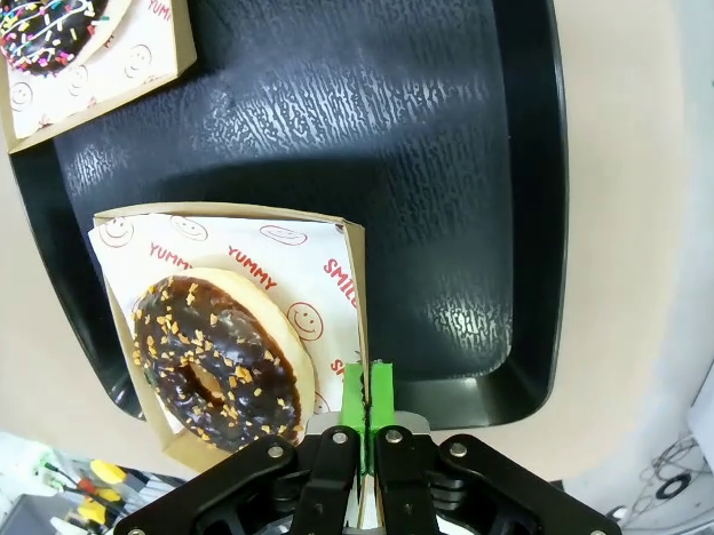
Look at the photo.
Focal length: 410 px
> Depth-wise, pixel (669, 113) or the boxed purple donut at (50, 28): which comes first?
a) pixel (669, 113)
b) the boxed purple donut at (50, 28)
b)
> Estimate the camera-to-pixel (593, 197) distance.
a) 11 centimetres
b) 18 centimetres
b)
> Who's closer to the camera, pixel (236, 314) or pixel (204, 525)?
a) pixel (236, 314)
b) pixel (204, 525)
b)
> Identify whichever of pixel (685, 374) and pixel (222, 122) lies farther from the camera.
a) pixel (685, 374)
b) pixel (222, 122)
a)
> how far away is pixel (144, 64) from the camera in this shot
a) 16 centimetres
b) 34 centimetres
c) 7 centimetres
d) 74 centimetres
a)
